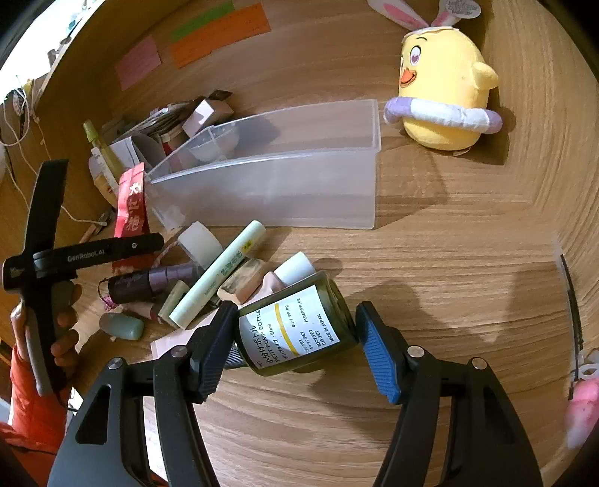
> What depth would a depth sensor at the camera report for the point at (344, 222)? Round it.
About 7 inches.
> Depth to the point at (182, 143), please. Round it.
About 15 inches.
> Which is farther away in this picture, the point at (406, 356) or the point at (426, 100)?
My answer is the point at (426, 100).
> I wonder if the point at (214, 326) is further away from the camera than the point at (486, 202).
no
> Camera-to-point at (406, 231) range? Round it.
It's roughly 7 inches from the lens.
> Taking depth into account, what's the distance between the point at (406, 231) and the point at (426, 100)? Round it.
Straight line: 5 inches.
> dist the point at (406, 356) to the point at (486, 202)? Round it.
8 inches or so.
